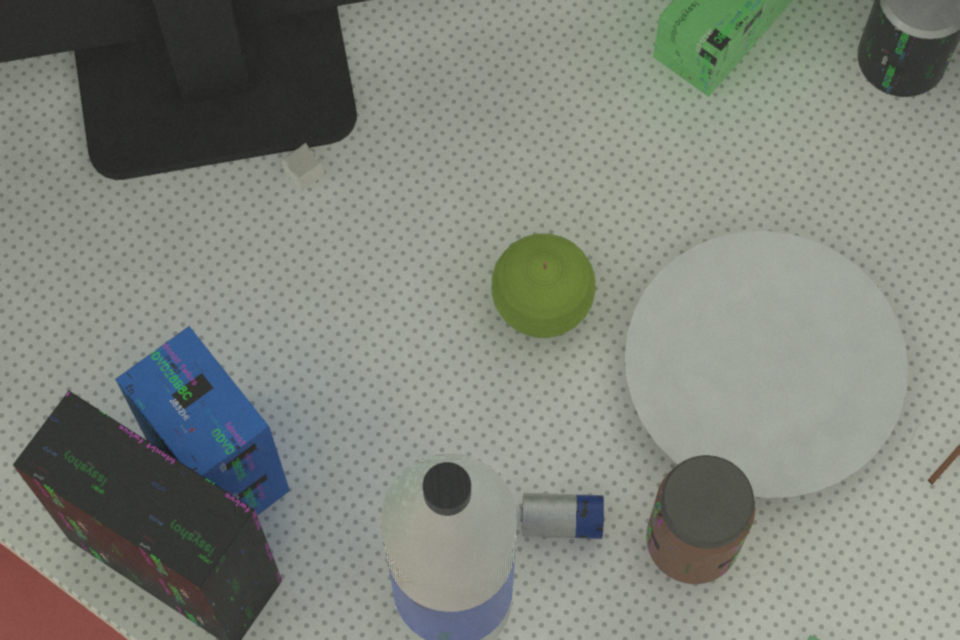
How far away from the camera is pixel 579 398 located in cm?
161.8

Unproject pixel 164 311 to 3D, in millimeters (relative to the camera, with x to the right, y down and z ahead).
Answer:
(-249, -7, 1644)

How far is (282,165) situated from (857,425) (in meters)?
0.503

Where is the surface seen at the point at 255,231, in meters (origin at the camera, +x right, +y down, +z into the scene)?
(-0.180, -0.071, 1.668)

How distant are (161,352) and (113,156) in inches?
11.11

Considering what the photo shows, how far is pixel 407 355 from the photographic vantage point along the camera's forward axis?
163.1 centimetres

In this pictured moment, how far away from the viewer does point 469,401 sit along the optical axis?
5.307ft

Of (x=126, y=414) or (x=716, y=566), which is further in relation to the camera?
(x=126, y=414)

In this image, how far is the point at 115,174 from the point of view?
1675 mm

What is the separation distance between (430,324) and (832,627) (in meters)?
0.387

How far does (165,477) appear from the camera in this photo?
4.542ft

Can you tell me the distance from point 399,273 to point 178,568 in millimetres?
378

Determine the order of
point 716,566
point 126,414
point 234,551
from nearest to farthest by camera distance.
point 234,551 → point 716,566 → point 126,414

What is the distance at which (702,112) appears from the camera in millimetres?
1704

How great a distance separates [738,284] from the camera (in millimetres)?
1643

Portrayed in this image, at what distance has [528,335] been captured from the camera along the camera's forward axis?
1.609 metres

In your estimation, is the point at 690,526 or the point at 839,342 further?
the point at 839,342

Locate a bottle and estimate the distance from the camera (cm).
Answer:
[450,548], 130.7 cm
